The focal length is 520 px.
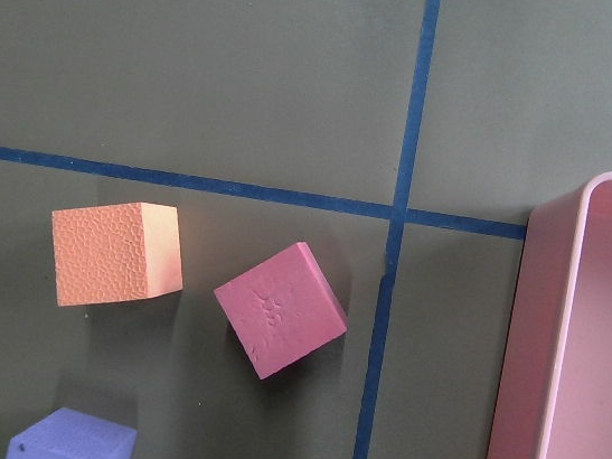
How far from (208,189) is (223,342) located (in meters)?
0.111

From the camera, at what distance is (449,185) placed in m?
0.362

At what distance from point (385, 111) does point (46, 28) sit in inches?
10.47

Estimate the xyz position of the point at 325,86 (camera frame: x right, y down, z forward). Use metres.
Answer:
(0.014, -0.103, 0.371)

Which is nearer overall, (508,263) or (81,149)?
(508,263)

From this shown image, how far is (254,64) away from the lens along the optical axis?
376 millimetres

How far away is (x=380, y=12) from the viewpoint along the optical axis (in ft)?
1.203

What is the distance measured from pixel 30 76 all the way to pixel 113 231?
16.5 centimetres

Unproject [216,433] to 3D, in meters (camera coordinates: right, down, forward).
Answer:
(-0.065, 0.148, 0.378)

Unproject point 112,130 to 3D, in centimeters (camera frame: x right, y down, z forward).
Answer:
(-14.5, -7.4, 38.7)

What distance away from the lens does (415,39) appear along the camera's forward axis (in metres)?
0.364

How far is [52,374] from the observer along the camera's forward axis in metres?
0.391

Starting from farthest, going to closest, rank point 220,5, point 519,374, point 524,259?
1. point 220,5
2. point 524,259
3. point 519,374

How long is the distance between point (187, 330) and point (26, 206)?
156 millimetres

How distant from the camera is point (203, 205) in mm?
379

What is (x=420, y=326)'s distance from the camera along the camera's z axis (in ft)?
1.195

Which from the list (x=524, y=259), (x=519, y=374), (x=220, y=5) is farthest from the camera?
(x=220, y=5)

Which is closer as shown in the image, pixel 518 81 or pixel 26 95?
pixel 518 81

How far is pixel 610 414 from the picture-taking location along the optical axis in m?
0.350

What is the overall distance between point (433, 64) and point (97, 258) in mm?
261

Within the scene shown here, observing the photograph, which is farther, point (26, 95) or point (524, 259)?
point (26, 95)

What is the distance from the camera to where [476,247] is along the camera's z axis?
360mm

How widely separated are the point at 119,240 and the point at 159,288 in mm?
41
